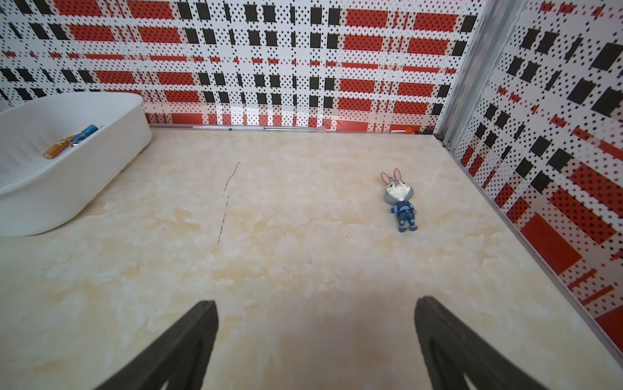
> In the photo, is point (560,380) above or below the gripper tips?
Below
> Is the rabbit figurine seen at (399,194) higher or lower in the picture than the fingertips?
Higher
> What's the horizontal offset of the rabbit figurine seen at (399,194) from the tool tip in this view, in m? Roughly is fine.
Right by 0.10 meters
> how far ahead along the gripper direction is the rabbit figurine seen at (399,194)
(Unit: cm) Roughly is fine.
About 18 centimeters
